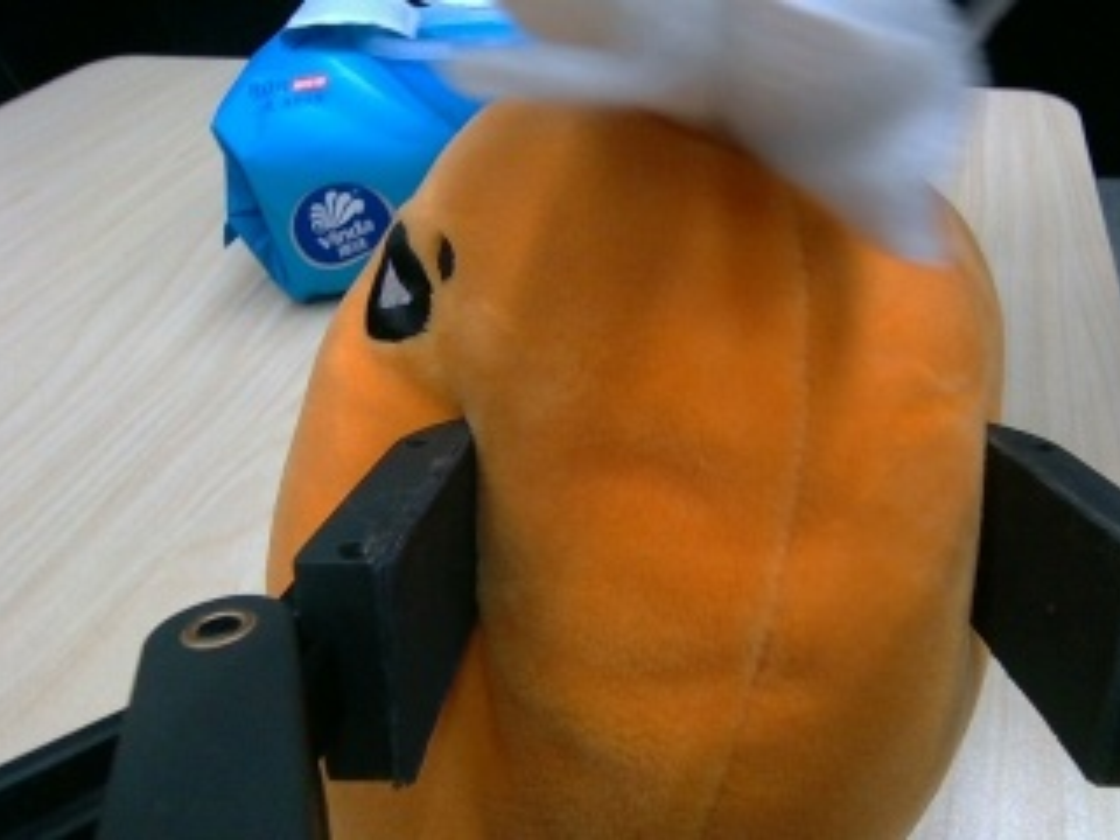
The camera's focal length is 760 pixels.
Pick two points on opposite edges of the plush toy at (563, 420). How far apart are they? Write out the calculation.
Physical size ≈ 8.5 cm
Endpoints: (299, 420), (985, 420)
Size in the image = 985 − 299 = 686 px
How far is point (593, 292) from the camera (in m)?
0.083
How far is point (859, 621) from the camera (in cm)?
7.9
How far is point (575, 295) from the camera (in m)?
0.083
